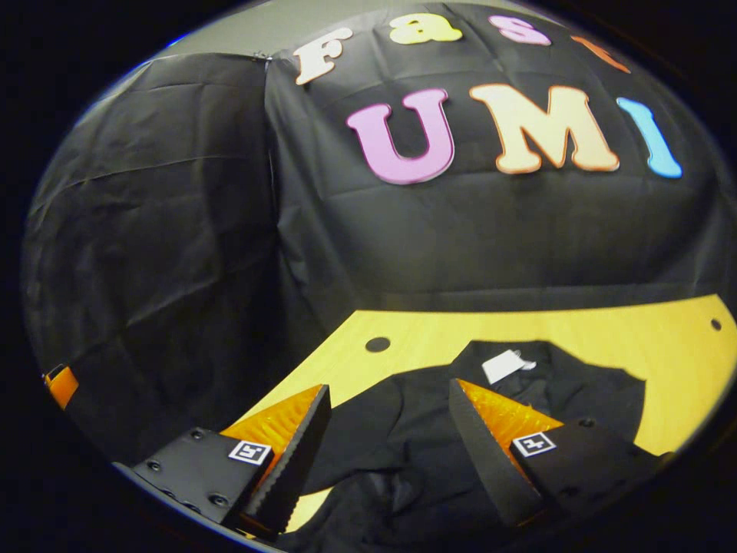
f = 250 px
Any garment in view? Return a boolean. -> True
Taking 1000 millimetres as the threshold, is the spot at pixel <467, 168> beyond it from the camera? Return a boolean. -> False
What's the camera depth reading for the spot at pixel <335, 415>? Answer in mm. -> 308
